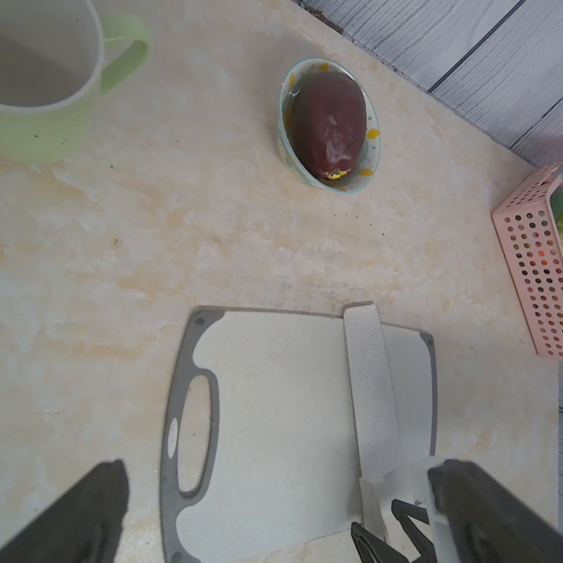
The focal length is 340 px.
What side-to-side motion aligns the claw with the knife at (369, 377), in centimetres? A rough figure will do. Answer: That's 11 cm right.
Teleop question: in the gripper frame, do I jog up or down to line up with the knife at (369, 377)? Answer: In the gripper frame, the vertical direction toward the knife at (369, 377) is down.
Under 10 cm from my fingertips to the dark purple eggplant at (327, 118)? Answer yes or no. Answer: No.
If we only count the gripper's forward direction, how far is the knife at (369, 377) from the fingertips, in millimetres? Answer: Around 238 mm forward.
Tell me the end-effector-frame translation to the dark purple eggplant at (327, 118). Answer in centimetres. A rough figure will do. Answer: You'd move 5 cm right, 7 cm up and 26 cm forward.
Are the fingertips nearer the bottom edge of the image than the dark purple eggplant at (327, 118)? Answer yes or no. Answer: Yes.
